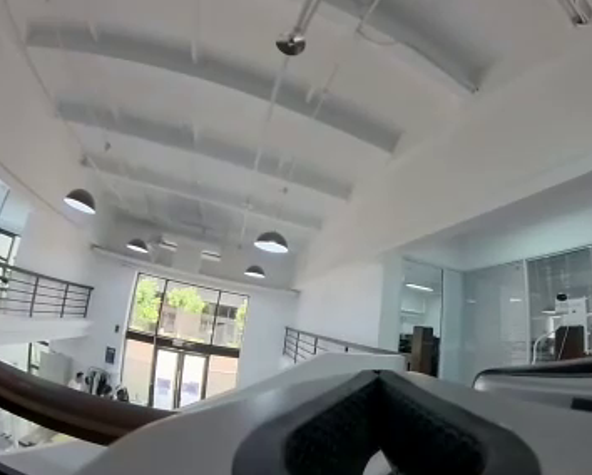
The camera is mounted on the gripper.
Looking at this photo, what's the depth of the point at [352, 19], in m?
1.752 m.

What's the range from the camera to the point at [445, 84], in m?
1.983 m.

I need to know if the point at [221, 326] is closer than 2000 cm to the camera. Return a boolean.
True

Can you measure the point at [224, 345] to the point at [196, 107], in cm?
593.2 cm.

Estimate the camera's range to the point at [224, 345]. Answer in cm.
702.4 cm.

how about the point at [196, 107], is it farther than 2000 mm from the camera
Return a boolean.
True

